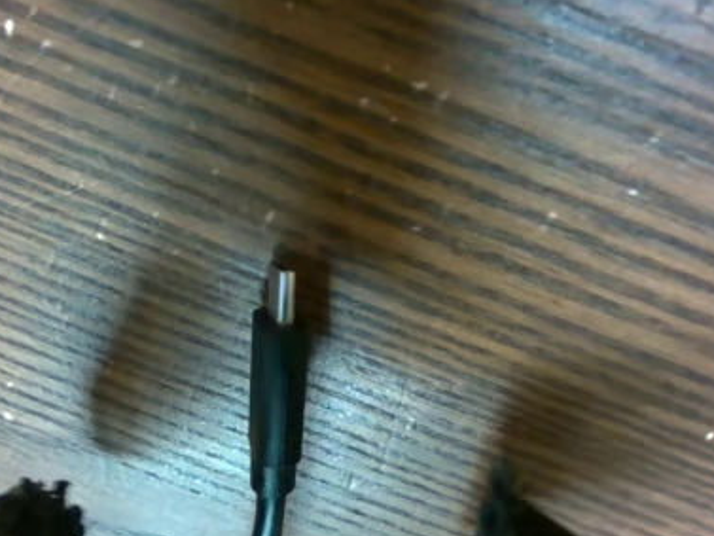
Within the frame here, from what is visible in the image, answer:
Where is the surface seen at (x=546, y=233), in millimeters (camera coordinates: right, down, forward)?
(24, -4, 84)

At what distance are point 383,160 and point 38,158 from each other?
0.157 feet

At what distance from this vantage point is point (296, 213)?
0.275ft

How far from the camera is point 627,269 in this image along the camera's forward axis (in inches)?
3.37

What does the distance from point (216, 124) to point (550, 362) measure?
0.057 metres

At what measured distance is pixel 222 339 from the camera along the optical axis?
0.092 meters

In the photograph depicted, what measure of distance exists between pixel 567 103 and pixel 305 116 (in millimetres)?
31

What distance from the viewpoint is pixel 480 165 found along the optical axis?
0.081 metres

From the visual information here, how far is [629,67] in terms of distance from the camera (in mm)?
76

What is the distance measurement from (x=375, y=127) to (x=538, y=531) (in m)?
0.054

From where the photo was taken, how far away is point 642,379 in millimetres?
92

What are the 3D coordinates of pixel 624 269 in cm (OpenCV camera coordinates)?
(3.5, 0.0, 8.6)

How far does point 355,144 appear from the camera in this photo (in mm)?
80

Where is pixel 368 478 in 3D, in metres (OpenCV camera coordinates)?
(0.002, 0.035, 0.101)

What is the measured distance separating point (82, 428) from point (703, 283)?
0.318 feet

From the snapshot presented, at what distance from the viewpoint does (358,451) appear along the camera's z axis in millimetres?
99

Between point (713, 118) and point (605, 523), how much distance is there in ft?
0.209

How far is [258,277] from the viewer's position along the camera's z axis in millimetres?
88
